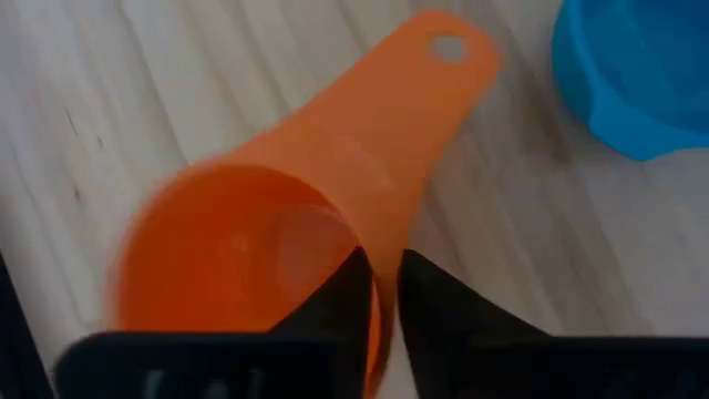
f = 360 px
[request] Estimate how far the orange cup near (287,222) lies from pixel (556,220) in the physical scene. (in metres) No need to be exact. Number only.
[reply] 0.10
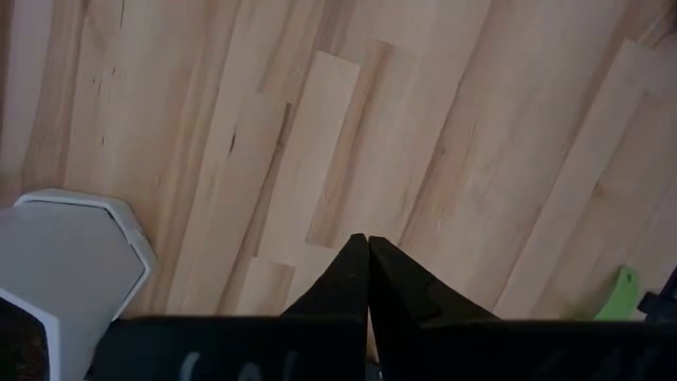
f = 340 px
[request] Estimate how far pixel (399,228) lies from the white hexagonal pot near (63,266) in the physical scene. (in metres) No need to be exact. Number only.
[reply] 0.28
